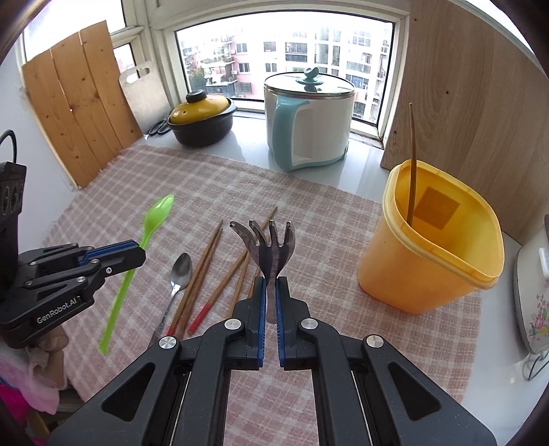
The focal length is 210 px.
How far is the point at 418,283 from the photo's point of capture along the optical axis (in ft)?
0.513

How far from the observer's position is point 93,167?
0.429m

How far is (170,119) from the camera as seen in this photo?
0.411 m

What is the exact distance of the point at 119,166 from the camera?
0.450m

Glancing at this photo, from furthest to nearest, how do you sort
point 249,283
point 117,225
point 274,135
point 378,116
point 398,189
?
1. point 378,116
2. point 117,225
3. point 274,135
4. point 249,283
5. point 398,189

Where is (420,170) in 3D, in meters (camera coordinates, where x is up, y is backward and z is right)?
(0.062, -0.178, 0.160)

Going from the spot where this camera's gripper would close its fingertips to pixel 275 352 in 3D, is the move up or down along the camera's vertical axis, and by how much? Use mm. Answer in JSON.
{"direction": "down", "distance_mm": 102}

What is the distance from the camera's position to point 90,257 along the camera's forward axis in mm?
121

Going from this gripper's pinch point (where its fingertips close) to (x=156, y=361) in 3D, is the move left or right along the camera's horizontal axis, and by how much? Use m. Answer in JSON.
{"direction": "left", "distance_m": 0.041}

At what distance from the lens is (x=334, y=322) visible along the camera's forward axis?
0.224m

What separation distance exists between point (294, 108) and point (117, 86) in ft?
1.764

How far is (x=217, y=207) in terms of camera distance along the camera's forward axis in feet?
1.105

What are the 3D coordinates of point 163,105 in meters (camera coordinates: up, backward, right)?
(0.416, -0.557, -0.363)

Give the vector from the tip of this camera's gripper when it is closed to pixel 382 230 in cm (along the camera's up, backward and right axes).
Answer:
(3.5, -4.1, 9.8)

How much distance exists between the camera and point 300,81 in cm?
30.3

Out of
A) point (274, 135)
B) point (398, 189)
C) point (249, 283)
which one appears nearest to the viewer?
point (398, 189)

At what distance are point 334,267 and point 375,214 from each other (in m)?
0.121

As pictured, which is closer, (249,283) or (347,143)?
(249,283)

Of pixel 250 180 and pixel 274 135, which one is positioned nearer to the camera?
pixel 274 135

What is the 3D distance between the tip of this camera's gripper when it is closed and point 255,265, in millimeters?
147

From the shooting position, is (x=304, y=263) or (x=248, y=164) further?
(x=248, y=164)

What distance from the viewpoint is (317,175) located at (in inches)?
14.60

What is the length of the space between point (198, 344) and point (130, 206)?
0.390m

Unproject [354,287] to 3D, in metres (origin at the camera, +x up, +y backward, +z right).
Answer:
(-0.075, -0.247, 0.107)

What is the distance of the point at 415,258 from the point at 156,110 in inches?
29.99

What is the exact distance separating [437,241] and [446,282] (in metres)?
0.119

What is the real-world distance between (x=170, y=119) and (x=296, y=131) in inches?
12.45
